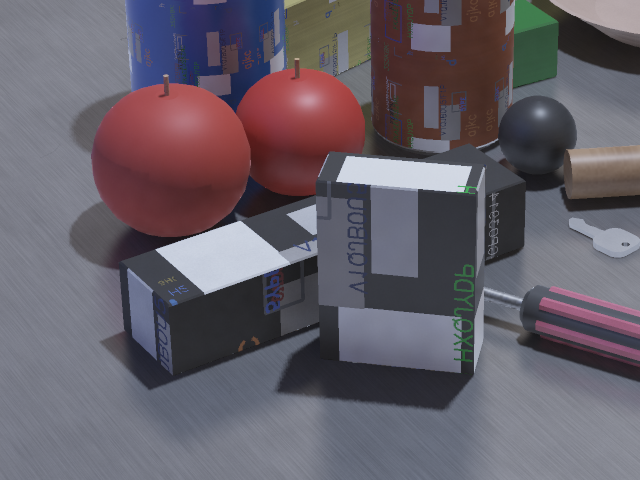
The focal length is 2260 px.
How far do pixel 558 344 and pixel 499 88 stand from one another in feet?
0.62

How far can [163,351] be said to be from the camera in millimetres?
1000

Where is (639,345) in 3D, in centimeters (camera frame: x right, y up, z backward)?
(13.9, -4.6, -98.5)

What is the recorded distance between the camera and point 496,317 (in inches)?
40.75

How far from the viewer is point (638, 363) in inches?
39.06

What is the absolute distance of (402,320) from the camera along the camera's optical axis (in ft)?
3.24

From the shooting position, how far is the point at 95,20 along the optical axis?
131.7 cm

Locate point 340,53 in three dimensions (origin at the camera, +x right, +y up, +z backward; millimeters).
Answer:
(11, 103, -1244)

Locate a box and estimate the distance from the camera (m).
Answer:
[401,261], 0.973 m

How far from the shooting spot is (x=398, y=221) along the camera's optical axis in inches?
37.90

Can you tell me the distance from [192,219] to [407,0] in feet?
0.52

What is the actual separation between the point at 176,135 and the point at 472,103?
172 millimetres

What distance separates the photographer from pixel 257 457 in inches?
37.28

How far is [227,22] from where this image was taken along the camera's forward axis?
3.724 ft

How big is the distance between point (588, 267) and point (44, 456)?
0.28 m

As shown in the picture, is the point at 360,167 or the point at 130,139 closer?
the point at 360,167

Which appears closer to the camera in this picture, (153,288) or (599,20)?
(153,288)

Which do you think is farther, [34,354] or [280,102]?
[280,102]
